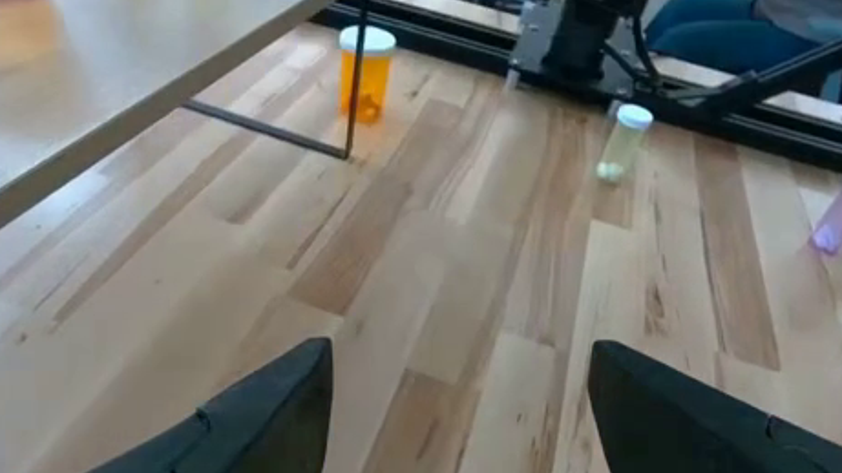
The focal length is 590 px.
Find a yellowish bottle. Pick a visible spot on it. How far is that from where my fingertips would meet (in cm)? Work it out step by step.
Where the fingertips would meet: at (473, 369), depth ≈ 11.0 cm
Yellowish bottle: at (623, 145), depth ≈ 47.1 cm
Ahead = object depth - fingertip depth = 47.1 - 11.0 = 36.1 cm
Right of the fingertips ≈ 15.3 cm
Down from the fingertips ≈ -11.5 cm
Distance = √(ahead² + right² + down²) = √(36.1² + 15.3² + (-11.5)²) = 40.9 cm
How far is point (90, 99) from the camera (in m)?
0.209
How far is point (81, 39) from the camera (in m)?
0.240
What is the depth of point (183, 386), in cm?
29.5
